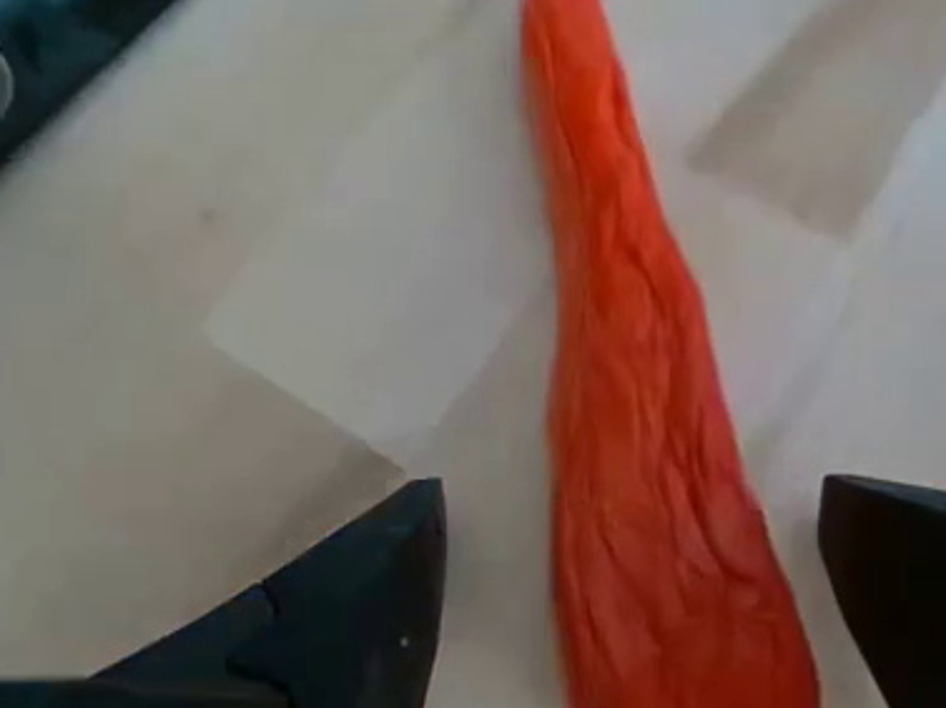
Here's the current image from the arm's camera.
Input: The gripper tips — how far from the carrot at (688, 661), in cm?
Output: 2.4 cm in a straight line.
